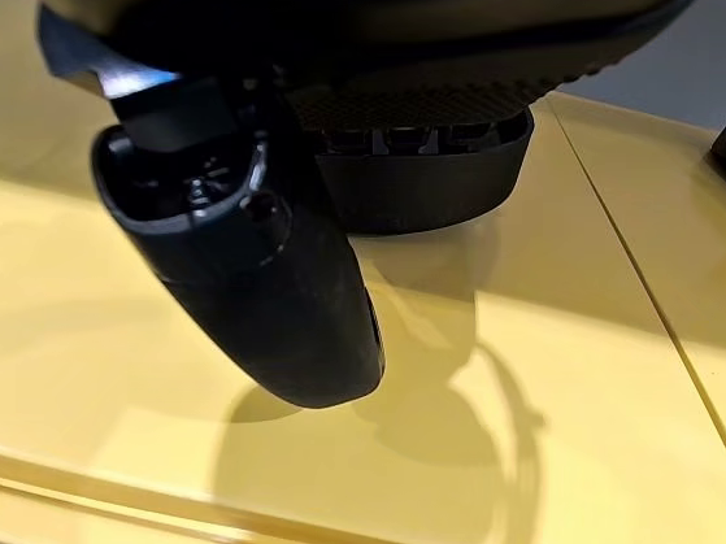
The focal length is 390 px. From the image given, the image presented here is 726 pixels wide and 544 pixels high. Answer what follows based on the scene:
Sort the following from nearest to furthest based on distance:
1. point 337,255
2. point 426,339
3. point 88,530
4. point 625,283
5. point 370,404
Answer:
point 337,255 < point 88,530 < point 370,404 < point 426,339 < point 625,283

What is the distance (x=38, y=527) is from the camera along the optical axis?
0.308ft

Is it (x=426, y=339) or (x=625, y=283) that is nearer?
(x=426, y=339)

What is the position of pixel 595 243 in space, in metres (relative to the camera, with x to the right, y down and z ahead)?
(0.130, -0.016, 0.215)

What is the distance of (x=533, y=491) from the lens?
11.4cm

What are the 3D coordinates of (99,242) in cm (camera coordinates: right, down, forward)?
(-10.4, -1.2, 15.9)

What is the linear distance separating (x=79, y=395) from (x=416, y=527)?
10.0cm

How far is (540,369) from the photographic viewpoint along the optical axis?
0.147 m

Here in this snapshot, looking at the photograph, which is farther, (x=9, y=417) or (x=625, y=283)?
(x=625, y=283)

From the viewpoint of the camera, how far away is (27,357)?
12.0 centimetres

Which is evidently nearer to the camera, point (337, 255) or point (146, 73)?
point (146, 73)

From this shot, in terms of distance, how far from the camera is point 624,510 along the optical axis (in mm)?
114

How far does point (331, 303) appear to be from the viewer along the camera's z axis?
0.227 feet

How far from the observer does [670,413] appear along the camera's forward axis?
5.58 inches

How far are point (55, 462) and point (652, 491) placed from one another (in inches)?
6.70

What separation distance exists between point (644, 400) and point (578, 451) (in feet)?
0.135

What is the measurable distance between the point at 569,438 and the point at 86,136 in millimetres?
262

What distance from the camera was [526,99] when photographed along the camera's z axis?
0.201ft

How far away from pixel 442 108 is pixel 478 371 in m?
0.105

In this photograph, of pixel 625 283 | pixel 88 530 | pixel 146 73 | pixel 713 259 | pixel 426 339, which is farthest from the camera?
pixel 713 259

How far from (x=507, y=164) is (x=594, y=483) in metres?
0.134

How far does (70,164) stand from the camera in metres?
0.192

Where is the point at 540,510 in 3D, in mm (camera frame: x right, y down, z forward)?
(51, 68, 110)
